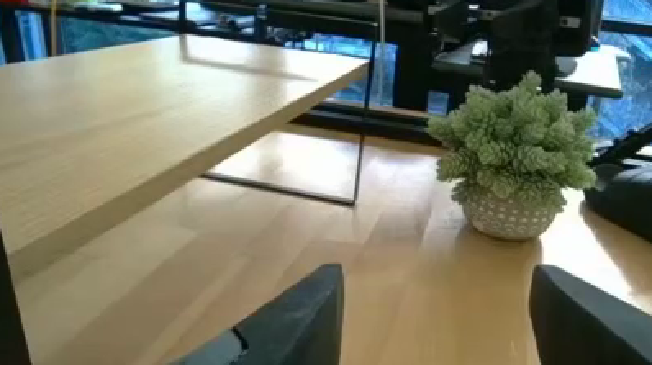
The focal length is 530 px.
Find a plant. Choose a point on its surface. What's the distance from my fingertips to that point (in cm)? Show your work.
Where the fingertips would meet: pixel (442, 288), depth ≈ 11.0 cm
Plant: pixel (516, 141), depth ≈ 45.4 cm
Forward = object depth - fingertip depth = 45.4 - 11.0 = 34.4 cm
Right of the fingertips ≈ 9.6 cm
Down from the fingertips ≈ -6.6 cm
Straight-line distance = sqrt(forward^2 + right^2 + down^2) = sqrt(34.4^2 + 9.6^2 + (-6.6)^2) = 36.3 cm
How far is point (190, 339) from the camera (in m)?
0.34
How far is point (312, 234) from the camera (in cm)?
47.5
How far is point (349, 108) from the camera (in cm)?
83.6
